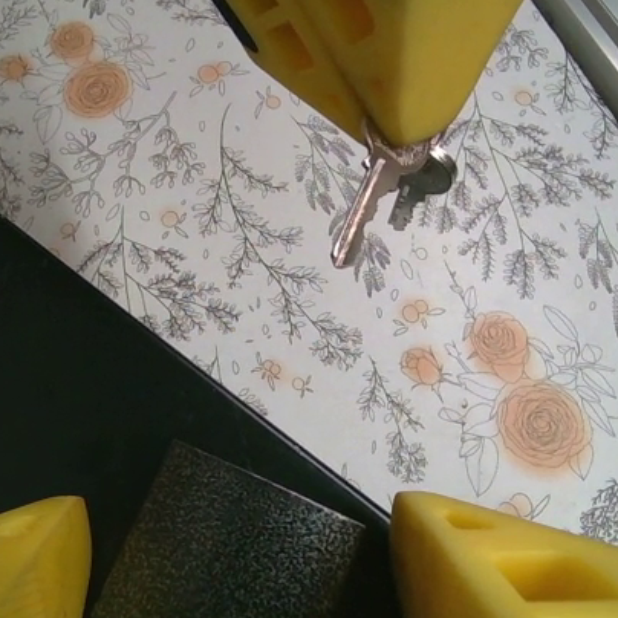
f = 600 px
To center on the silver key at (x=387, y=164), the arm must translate right.
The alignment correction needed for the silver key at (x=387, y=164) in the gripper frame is 2.9 centimeters to the right and 4.6 centimeters up.
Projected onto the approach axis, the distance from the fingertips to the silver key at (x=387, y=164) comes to 4.7 centimeters.
